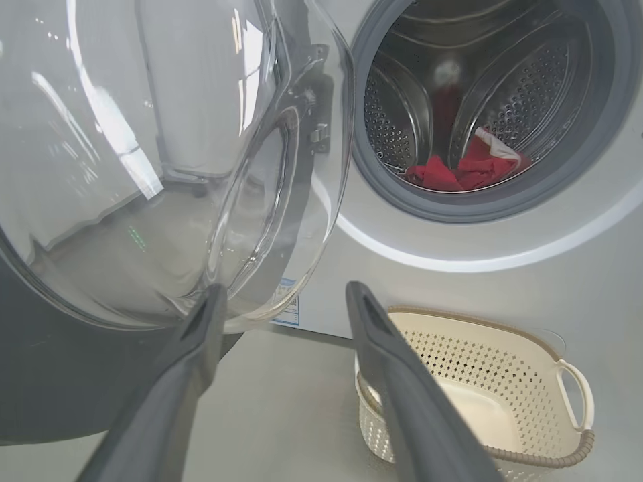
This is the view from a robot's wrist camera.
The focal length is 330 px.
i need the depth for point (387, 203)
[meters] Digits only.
0.493

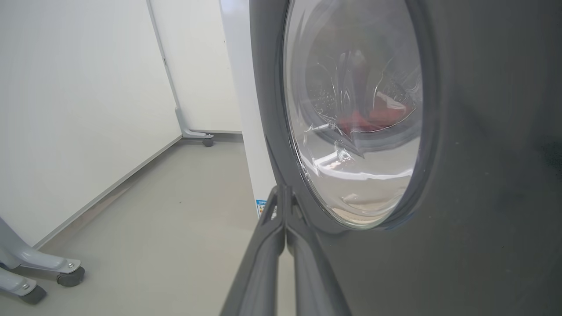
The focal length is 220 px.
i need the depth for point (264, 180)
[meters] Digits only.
0.545

